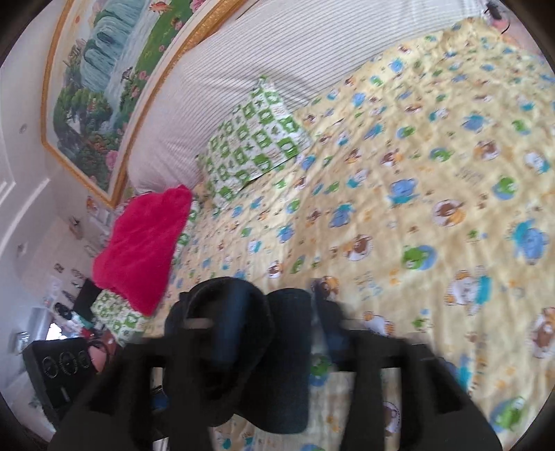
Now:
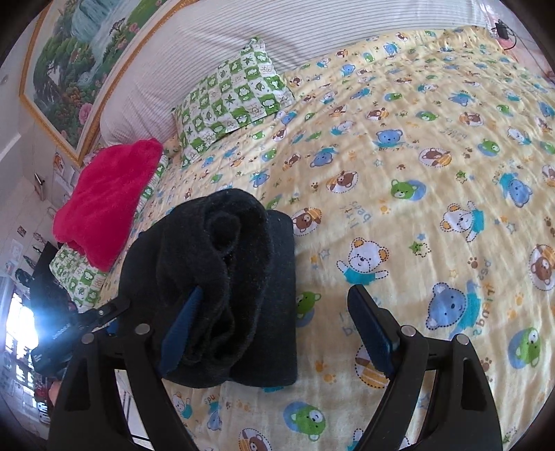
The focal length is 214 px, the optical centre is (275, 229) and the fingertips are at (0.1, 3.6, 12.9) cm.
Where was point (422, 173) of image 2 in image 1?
[434, 236]
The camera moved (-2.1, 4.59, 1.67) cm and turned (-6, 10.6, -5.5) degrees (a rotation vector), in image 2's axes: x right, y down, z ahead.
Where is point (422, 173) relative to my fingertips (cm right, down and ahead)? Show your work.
Match in image 1: (434, 236)
Lens distortion: too large to triangulate
Estimated depth ≈ 14.0 cm
Right of the camera ≈ 12.0 cm
Down from the camera ≈ -4.5 cm
From the fingertips = (right, down, depth) − fingertips = (12.0, -4.5, 14.0) − (0.1, 3.6, 12.9) = (11.9, -8.1, 1.1) cm
Between the fingers? no
